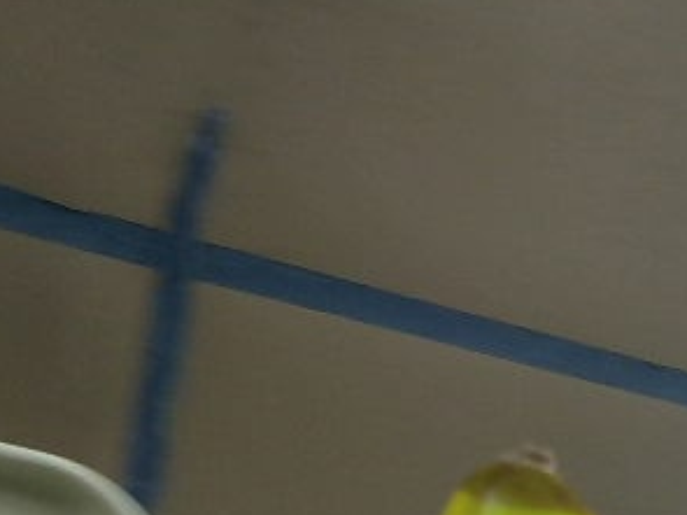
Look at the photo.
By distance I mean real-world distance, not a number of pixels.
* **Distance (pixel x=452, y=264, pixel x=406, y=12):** 0.073 metres
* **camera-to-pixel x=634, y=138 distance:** 0.334 metres
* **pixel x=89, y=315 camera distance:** 0.270 metres
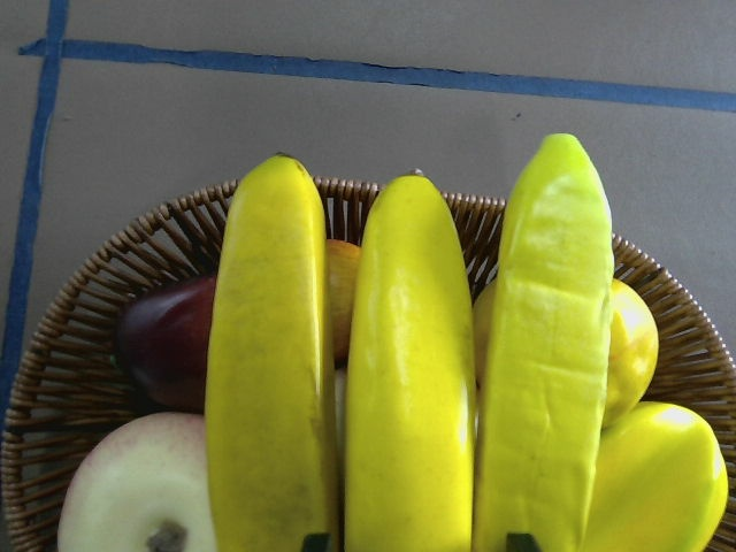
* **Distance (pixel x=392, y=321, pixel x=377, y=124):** 0.145 metres
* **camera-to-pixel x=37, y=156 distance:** 0.270 metres
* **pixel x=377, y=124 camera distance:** 0.276 metres
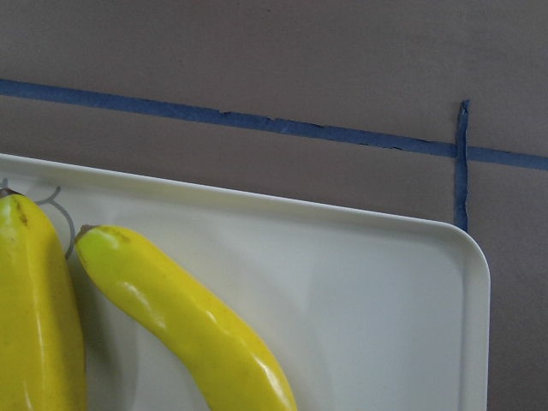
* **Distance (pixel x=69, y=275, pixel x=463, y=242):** 0.238 metres
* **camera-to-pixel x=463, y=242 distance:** 0.255 metres
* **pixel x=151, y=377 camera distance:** 0.221 metres
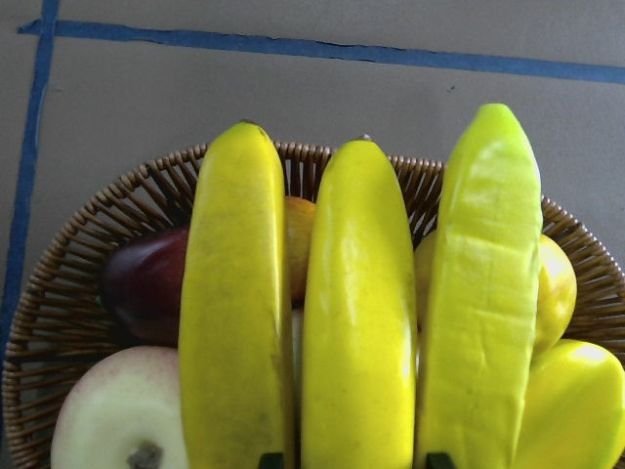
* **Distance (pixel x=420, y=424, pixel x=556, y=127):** 0.207 metres
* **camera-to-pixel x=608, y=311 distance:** 0.226 metres
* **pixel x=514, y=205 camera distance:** 0.152 metres
